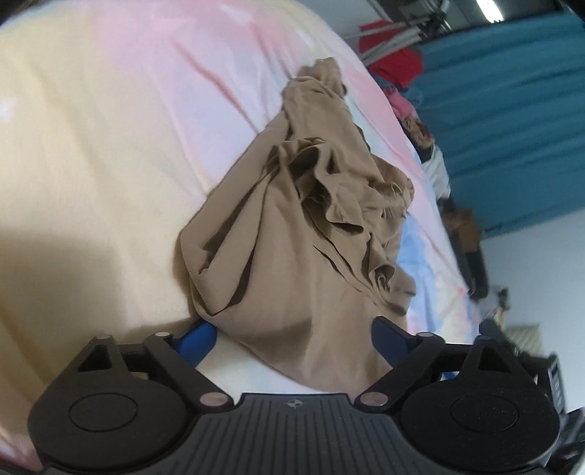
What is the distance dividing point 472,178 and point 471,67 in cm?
81.0

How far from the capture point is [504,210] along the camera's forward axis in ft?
5.41

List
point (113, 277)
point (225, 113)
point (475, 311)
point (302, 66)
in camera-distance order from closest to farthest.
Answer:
point (113, 277), point (225, 113), point (302, 66), point (475, 311)

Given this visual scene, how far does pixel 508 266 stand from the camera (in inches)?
62.86

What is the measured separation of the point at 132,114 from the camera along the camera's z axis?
0.430 feet

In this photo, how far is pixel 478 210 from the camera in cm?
175.4

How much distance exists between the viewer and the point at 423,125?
129.7cm

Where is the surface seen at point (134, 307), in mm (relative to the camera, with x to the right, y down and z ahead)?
(-78, 26, 115)

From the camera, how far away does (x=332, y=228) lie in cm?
23.9

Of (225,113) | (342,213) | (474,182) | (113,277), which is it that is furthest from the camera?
(474,182)

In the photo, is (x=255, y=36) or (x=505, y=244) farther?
(x=505, y=244)

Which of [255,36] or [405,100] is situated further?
[405,100]

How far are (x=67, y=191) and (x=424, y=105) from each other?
1821mm

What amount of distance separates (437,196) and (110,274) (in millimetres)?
1459

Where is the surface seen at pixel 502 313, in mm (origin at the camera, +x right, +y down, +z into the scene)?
(1436, 408, 1435)

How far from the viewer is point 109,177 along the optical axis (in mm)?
116

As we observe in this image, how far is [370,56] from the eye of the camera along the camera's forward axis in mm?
1053

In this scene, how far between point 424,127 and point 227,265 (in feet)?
5.10

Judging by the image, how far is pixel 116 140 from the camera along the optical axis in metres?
0.12

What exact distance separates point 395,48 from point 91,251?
1.45 m

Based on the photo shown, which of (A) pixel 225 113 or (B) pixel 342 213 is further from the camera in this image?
(B) pixel 342 213

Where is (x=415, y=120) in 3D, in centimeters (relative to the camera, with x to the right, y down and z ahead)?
(70.3, -77.4, 132.4)

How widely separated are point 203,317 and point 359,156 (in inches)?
10.42
